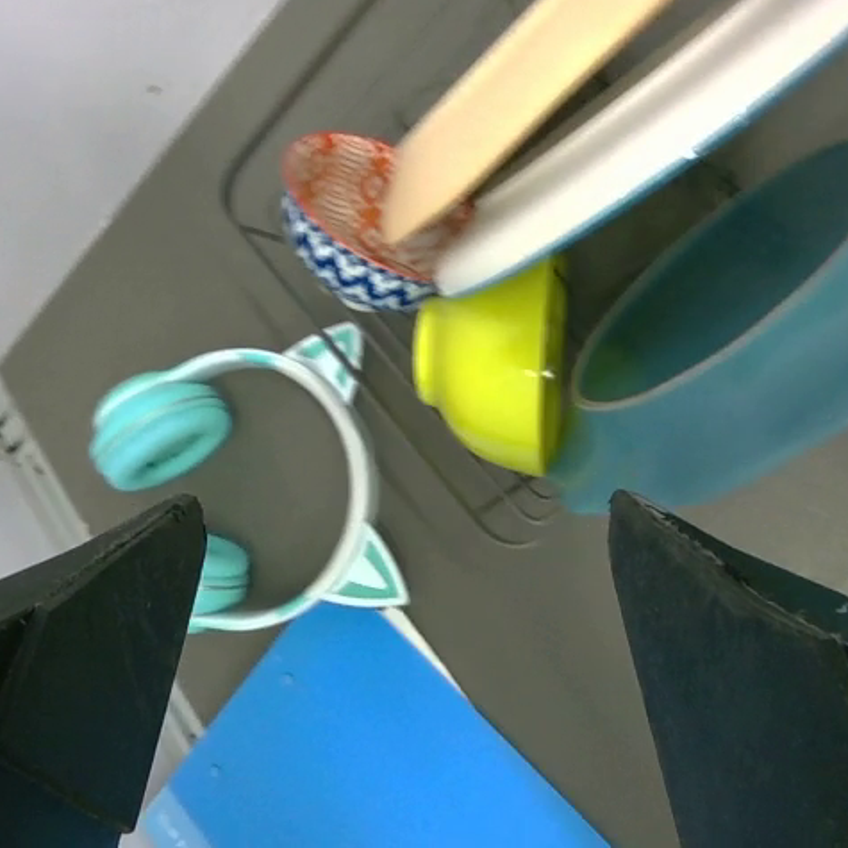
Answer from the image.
Q: Where the patterned bowl at pixel (336, 174) is the reference, is the yellow bowl at pixel (486, 347) right or left of it in the photo?
A. left
B. right
A: B
Q: Does the white plate at pixel (772, 36) have to move farther from or closer to the camera to get to the yellow bowl at pixel (486, 347)?
A. closer
B. farther
A: B
Q: Relative to the gripper, is the teal cat-ear headphones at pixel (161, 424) positioned on the left or the right in this image?
A. right
B. left
A: B
